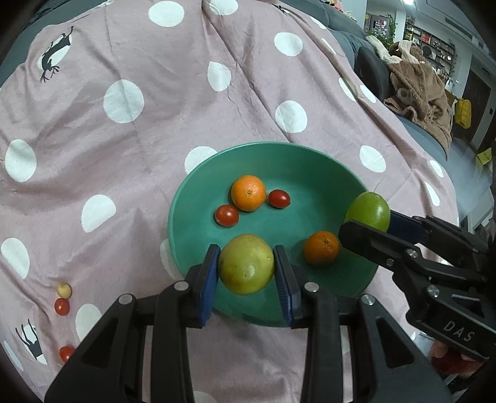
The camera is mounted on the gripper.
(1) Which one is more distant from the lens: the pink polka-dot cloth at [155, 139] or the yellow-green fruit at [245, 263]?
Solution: the pink polka-dot cloth
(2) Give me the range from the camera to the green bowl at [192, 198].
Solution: 0.203m
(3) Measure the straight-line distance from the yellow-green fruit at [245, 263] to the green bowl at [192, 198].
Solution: 0.128m
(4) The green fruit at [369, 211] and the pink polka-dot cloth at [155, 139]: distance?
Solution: 0.317m
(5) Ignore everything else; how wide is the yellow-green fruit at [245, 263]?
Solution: 0.034m
